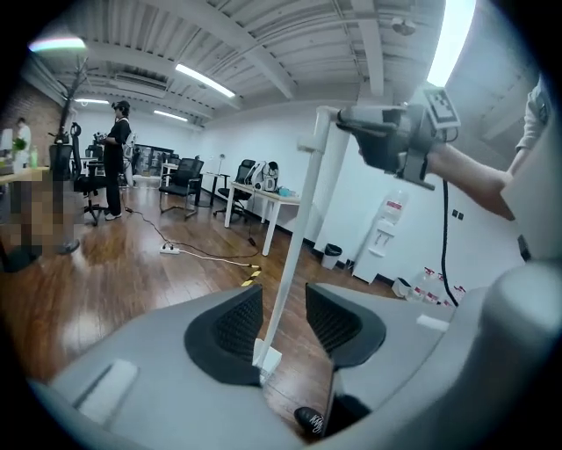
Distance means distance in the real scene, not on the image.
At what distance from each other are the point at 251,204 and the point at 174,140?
4801 mm

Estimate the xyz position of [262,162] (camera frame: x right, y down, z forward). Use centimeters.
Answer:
(-26.4, -79.7, 168.8)

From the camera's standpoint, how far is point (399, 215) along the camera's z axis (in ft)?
4.582

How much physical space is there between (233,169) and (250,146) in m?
0.805

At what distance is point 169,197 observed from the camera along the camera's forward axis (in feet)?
8.749

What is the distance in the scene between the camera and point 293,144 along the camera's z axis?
2.313m

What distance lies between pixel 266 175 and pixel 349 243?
1488 mm

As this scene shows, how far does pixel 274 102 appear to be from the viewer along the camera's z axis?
2.380 meters

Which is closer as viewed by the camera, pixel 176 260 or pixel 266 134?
pixel 176 260

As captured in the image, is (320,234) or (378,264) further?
(320,234)

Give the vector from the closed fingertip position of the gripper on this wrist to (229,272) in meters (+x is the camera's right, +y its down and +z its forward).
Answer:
(-0.504, 0.439, 1.058)

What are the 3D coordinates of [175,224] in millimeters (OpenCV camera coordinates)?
(-1573, 49, 1652)

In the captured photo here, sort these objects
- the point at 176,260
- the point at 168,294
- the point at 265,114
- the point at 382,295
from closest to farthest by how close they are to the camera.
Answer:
the point at 168,294
the point at 176,260
the point at 382,295
the point at 265,114

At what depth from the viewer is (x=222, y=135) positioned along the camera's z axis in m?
3.560

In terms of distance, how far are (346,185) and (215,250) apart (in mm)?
1903

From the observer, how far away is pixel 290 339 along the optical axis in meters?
0.705

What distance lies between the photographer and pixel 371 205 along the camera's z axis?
1729 millimetres

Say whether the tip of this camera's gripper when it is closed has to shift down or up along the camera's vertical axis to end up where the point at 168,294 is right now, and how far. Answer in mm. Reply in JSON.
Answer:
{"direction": "down", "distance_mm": 477}

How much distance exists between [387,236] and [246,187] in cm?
196.3

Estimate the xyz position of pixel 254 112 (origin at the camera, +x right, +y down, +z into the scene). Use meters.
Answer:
(-0.699, -2.780, 2.776)

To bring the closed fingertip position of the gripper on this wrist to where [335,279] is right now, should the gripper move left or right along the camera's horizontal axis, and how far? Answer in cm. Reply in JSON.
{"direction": "right", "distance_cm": 66.4}

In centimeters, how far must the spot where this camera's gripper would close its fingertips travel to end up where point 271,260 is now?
154.7

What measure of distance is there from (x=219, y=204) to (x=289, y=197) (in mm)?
2332

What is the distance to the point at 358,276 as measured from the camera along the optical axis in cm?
164.7

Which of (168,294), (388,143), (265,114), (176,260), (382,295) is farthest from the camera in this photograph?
(265,114)

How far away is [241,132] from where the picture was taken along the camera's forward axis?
3064 mm

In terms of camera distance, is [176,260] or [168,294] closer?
[168,294]
